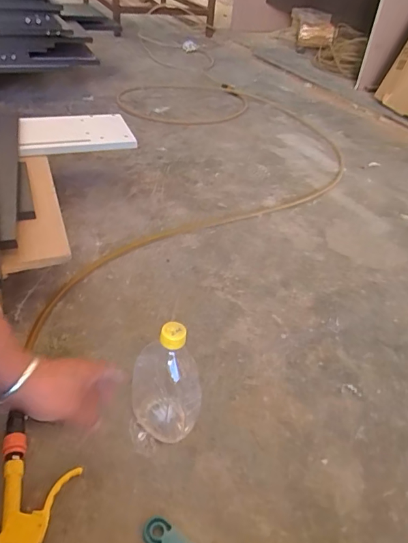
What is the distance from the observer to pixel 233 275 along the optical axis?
34.37 inches

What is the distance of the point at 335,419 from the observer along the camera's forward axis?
622 millimetres

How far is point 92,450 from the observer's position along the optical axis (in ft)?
1.845

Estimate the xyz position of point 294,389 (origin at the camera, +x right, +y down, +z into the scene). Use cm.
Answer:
(14.8, 19.2, 66.4)

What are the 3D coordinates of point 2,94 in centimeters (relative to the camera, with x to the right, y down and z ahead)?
(-73.3, -64.3, 150.5)

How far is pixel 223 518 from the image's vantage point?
50.4 centimetres

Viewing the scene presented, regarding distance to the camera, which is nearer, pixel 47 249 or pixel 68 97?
pixel 47 249

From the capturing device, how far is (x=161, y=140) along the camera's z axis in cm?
140.1

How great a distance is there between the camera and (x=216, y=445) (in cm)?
58.0

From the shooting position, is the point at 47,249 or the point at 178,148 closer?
the point at 47,249

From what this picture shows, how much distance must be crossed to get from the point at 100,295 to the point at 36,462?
1.082 ft

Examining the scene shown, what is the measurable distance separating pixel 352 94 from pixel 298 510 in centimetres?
180.9

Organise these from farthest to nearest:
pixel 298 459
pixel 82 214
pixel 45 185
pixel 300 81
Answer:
pixel 300 81
pixel 82 214
pixel 45 185
pixel 298 459

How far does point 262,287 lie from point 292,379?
22.7cm

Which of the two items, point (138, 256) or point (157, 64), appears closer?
point (138, 256)

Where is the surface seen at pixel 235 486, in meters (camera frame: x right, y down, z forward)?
(0.042, 0.283, 0.536)

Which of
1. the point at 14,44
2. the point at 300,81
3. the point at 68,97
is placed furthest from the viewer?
the point at 300,81

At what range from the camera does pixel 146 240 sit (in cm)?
94.8

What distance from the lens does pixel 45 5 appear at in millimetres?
1259

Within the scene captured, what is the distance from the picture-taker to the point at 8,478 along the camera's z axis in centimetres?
50.2

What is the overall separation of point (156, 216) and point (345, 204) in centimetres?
54.3

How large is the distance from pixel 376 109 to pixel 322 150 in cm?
53.8

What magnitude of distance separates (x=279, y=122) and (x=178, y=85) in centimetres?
62.0
